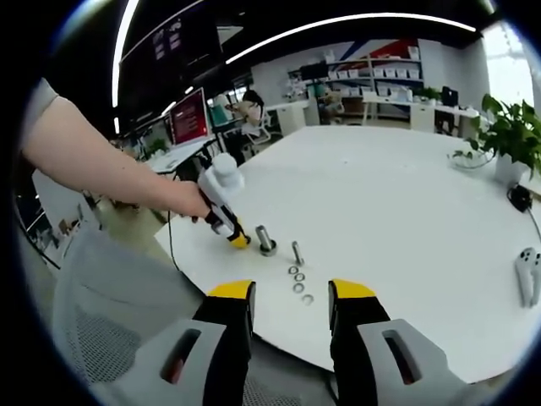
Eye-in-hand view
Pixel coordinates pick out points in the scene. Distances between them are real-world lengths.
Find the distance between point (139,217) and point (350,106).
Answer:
5.94m
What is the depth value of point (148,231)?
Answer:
2.18m
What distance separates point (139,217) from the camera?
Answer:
2.69m
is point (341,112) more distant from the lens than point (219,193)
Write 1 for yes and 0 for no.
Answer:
1
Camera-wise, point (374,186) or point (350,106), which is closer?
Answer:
Point (374,186)
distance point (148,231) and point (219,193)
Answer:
2.79m
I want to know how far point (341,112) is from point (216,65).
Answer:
3.75m
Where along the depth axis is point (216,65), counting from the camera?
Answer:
3.68m
